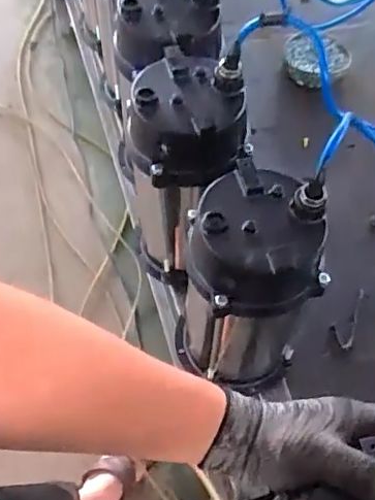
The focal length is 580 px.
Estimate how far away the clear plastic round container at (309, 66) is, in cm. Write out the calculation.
Endpoints: (283, 61), (351, 61)
Actual size: about 11.2 cm
Apparent size = 351 - 283 = 68 px
Distance = focal length * actual size / apparent size = 580 * 11.2 / 68 = 95.5 cm
